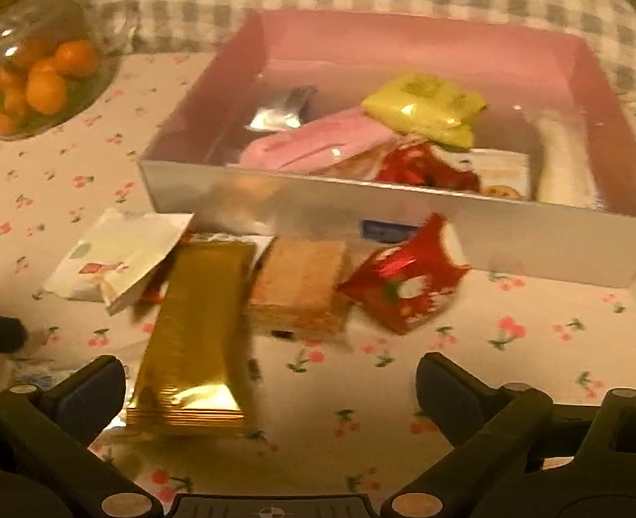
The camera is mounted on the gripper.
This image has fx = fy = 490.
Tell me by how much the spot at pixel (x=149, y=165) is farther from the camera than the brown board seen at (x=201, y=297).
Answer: not in this picture
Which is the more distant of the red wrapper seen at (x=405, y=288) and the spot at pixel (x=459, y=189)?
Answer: the spot at pixel (x=459, y=189)
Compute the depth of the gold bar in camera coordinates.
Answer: about 185 mm
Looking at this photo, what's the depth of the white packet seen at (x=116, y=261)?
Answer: about 218 mm
